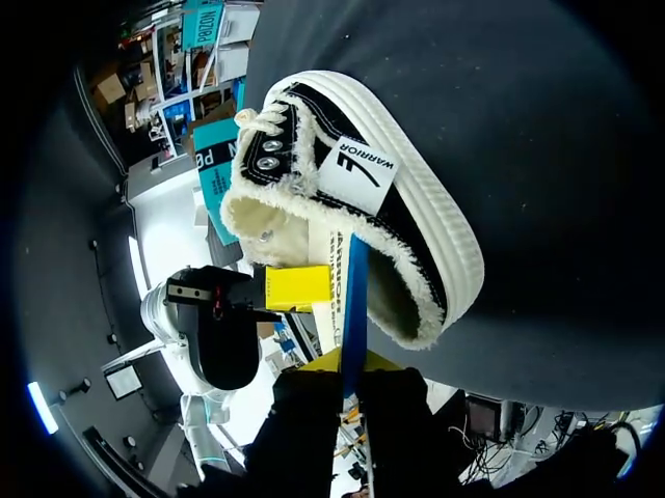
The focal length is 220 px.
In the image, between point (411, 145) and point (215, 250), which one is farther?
point (215, 250)

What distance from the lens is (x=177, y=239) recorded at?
2622mm

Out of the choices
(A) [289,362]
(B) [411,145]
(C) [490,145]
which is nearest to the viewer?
(C) [490,145]

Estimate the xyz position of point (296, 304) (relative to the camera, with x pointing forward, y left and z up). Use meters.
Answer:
(0.126, 0.030, -0.024)

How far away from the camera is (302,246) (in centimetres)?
13.2

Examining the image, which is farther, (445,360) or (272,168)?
(445,360)

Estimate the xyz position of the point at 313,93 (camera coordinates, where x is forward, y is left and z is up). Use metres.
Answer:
(0.123, 0.024, 0.125)

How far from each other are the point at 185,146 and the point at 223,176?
2123 mm

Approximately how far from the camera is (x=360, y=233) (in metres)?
0.095

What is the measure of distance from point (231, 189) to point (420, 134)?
0.112 metres

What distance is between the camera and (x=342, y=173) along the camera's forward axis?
10.0 centimetres

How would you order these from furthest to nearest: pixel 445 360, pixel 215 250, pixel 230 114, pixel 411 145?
pixel 215 250 > pixel 230 114 > pixel 445 360 > pixel 411 145

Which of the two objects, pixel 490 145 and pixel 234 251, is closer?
pixel 490 145

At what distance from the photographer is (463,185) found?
103 mm

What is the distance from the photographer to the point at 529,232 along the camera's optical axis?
79mm

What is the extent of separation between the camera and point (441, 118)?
0.095 m

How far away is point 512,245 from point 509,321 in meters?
0.048

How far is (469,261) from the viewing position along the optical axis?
95 millimetres

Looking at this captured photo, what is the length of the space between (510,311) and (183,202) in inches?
153.51

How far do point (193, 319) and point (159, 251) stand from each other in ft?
11.518

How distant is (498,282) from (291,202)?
0.119 metres

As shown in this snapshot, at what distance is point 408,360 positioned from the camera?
0.220 meters

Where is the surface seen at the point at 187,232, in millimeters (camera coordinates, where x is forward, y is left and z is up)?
(2707, 2459, 486)
